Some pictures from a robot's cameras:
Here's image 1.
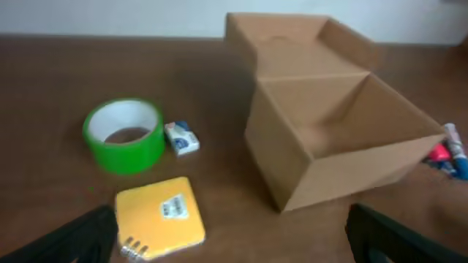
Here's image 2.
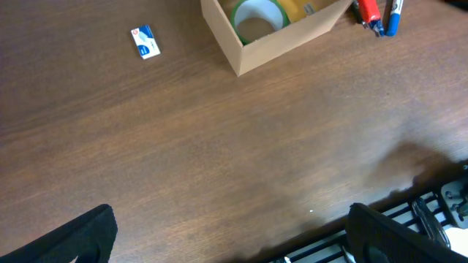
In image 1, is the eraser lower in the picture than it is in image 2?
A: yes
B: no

A

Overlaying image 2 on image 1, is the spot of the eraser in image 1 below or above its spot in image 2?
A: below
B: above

A

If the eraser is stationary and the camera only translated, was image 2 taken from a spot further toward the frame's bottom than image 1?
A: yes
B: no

A

